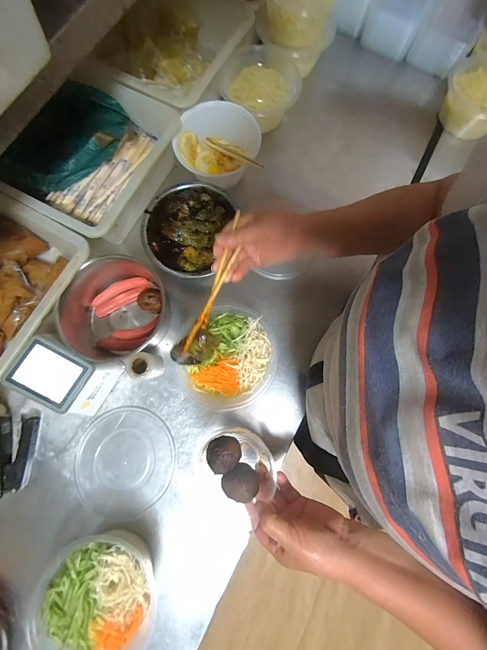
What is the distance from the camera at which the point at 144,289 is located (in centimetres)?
53.1

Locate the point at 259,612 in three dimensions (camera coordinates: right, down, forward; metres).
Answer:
(0.063, 1.153, 1.271)

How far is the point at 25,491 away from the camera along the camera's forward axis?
486mm

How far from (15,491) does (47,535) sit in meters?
0.091

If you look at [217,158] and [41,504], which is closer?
[41,504]

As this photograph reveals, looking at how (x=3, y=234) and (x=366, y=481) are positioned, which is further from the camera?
(x=3, y=234)

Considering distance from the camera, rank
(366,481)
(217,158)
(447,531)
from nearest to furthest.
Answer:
1. (447,531)
2. (366,481)
3. (217,158)

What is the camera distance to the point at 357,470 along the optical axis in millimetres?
278

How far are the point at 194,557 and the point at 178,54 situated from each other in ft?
3.416

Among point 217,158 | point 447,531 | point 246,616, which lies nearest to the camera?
point 447,531

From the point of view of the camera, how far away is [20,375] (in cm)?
57.6

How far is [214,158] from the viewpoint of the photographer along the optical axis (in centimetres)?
55.7

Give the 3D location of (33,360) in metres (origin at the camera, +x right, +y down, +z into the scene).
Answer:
(-0.433, 0.066, 0.588)

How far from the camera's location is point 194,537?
49.9cm

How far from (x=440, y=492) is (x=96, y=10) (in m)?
0.590

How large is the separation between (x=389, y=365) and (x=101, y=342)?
1.526 feet

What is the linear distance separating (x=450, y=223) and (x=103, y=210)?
0.533 m

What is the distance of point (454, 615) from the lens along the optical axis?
29.8 centimetres

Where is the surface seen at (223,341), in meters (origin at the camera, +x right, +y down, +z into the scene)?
(-0.033, 0.020, 0.462)

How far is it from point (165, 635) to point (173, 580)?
71 mm

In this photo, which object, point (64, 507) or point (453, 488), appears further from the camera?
point (64, 507)

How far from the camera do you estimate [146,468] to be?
49.7cm

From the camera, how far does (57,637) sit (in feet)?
1.343
